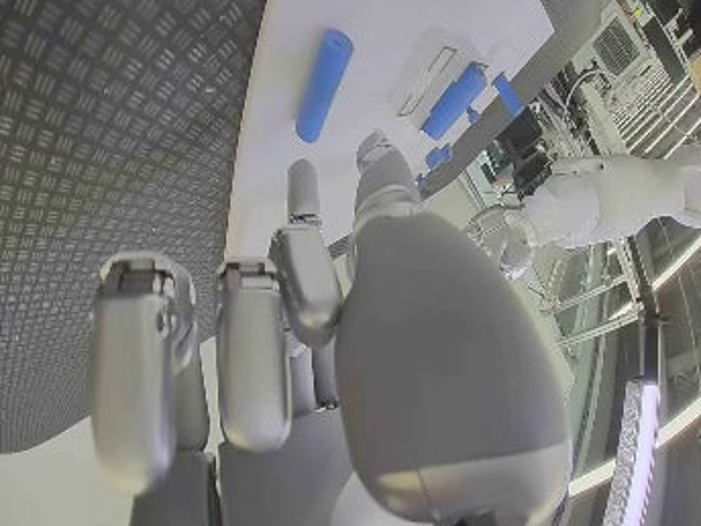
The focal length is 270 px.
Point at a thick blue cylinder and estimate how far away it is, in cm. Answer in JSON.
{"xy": [337, 49], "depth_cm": 10.6}
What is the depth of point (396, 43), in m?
0.146
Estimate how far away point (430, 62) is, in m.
0.162
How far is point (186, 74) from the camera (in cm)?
8.7
